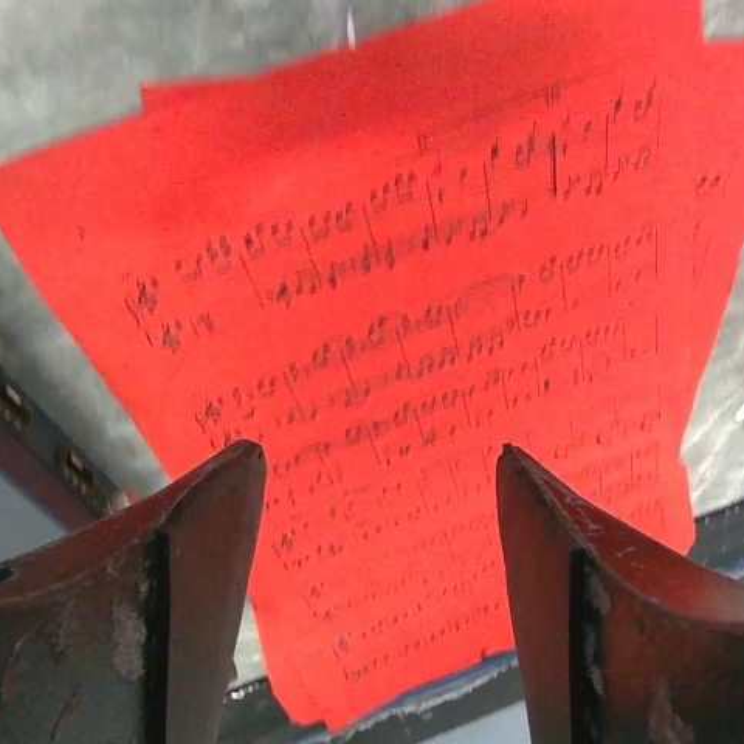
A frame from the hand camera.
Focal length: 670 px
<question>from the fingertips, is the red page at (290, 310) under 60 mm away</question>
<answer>no</answer>
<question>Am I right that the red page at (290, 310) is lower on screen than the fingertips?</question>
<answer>no</answer>
